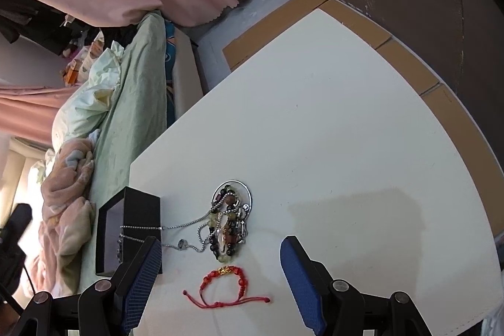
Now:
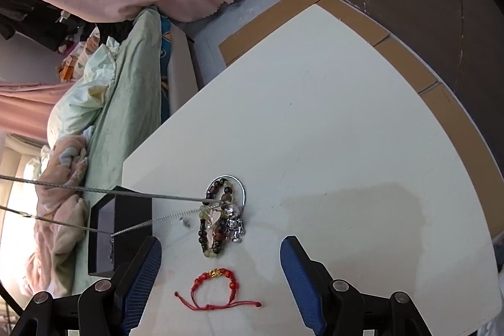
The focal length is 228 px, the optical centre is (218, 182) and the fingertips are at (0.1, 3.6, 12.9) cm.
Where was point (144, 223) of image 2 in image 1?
[152, 224]
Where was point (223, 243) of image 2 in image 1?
[234, 245]
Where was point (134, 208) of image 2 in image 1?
[142, 208]
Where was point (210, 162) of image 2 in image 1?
[216, 165]
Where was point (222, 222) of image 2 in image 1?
[232, 224]
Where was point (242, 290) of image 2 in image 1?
[251, 287]
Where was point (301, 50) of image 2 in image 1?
[304, 53]
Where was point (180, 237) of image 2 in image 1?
[187, 236]
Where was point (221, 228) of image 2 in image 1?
[231, 231]
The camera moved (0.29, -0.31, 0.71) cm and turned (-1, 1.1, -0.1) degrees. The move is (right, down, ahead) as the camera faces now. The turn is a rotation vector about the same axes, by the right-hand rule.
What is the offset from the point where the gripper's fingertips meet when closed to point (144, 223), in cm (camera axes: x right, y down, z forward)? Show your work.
In image 1: (152, 224)
Lens distortion: small
Without the rotation = (152, 224) rotated by (1, -1.1, 0.1) degrees = (147, 220)
Shift in x = 147 - 144 = 3 px, too small to triangulate
Estimated depth ≈ 29.1 cm
Right of the camera ≈ -9.9 cm
Down from the camera ≈ 5.5 cm
Offset = (right, down, depth) - fingertips = (-9.9, 5.5, 29.1) - (0.1, 3.6, 12.9) = (-10.0, 1.9, 16.2) cm
Would closing now pinch that exact spot? no
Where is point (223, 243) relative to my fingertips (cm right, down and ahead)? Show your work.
In image 1: (234, 245)
Lens distortion: small
Without the rotation = (234, 245) rotated by (1, -1.1, 0.1) degrees = (229, 241)
Shift in x = 229 - 223 = 6 px, too small to triangulate
Estimated depth ≈ 21.1 cm
Right of the camera ≈ 0.6 cm
Down from the camera ≈ 5.8 cm
Offset = (right, down, depth) - fingertips = (0.6, 5.8, 21.1) - (0.1, 3.6, 12.9) = (0.5, 2.2, 8.2) cm
Would closing now pinch that exact spot? no
